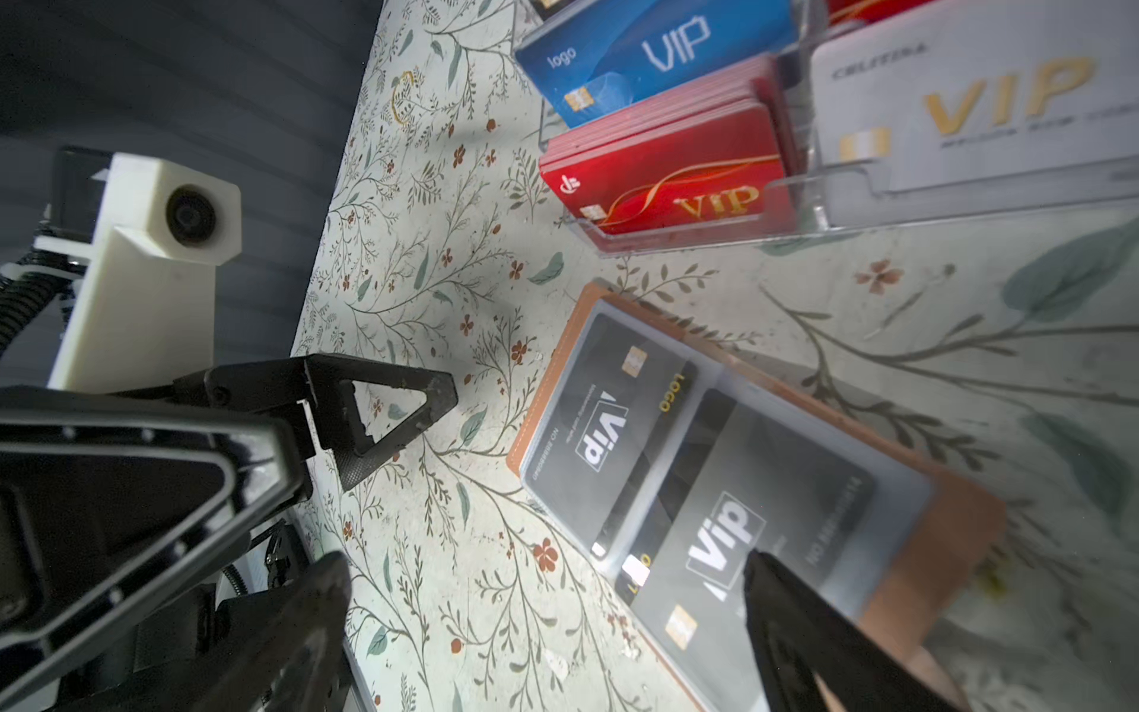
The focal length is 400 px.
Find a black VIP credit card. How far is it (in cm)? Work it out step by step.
Position in the image: (603, 434)
Edge pixels: (557, 518), (651, 339)
Apparent size = sqrt((651 - 557)^2 + (518 - 339)^2) = 202 px
Physical size: about 8.8 cm
Distance = focal length * physical size / apparent size = 400 * 8.8 / 202 = 17.4 cm
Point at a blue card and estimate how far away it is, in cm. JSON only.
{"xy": [623, 50], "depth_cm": 13.9}
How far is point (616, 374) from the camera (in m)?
0.176
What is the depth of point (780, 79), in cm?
11.5
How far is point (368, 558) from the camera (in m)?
0.321
